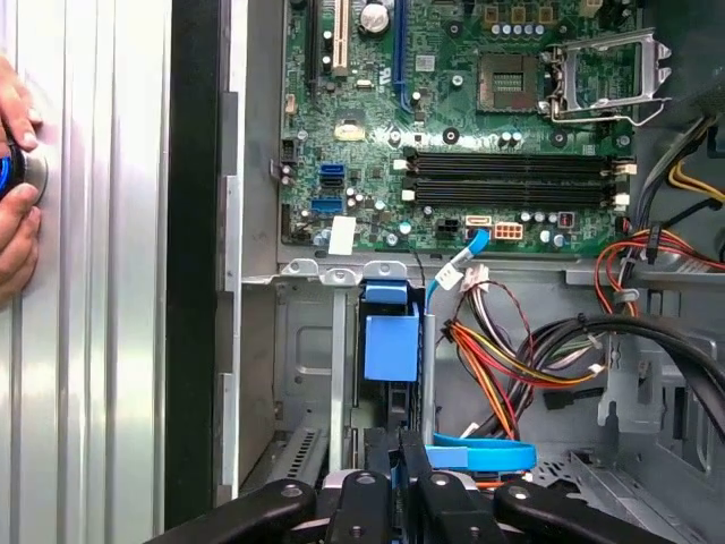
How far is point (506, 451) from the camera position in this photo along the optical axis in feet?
0.563

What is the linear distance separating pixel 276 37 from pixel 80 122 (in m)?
0.172

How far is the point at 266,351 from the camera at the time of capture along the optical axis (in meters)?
0.311

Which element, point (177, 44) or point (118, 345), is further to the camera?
point (118, 345)

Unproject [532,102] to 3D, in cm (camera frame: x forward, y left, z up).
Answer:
(30.9, -11.8, 12.1)

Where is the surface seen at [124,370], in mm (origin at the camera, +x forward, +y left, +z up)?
(352, 189, -73)

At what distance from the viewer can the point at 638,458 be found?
11.53 inches

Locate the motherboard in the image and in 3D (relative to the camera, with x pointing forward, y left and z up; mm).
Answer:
[453, 125], at (314, -64, 107)

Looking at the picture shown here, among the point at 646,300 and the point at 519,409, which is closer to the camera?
the point at 519,409

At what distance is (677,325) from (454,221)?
0.144m

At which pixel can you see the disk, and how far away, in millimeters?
(392, 346), 179 millimeters

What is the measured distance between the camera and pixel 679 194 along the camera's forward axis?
31.6cm

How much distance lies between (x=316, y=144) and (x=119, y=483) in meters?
0.308

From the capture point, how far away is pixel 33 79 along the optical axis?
1.134 feet

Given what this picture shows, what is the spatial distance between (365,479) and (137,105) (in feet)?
1.130

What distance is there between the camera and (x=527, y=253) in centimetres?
32.2

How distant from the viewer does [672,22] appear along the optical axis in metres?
0.280

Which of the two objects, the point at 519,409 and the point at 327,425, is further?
the point at 327,425

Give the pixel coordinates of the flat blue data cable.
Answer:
[488,456]

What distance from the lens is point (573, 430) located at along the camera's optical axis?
329mm
